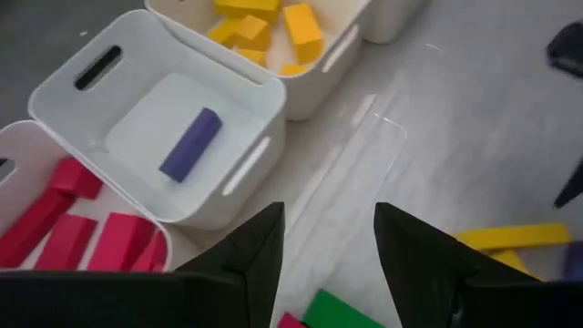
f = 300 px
Q1. Point (292,109) closer than point (401,56)?
A1. Yep

Q2. How far away from the viewer does the green block at (339,310) sit?
A2. 22.4 centimetres

Q3. In three-dimensional space, how far apart are point (567,270) and the green block at (339,310)?
A3. 18.1 centimetres

Q4. Compared with point (404,22), is point (567,270) closer to the camera?
A4. Yep

Q5. Which is further off, point (52,293) or point (399,299)?
A5. Point (399,299)

Q6. distance camera point (463,189)
A6. 26.4 centimetres

